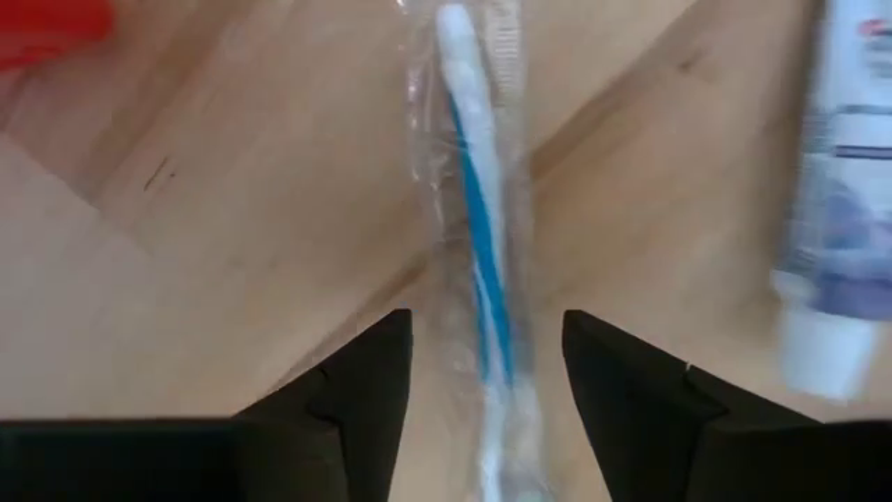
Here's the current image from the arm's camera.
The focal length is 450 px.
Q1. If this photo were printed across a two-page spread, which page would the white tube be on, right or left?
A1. right

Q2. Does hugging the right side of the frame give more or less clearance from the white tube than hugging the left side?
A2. less

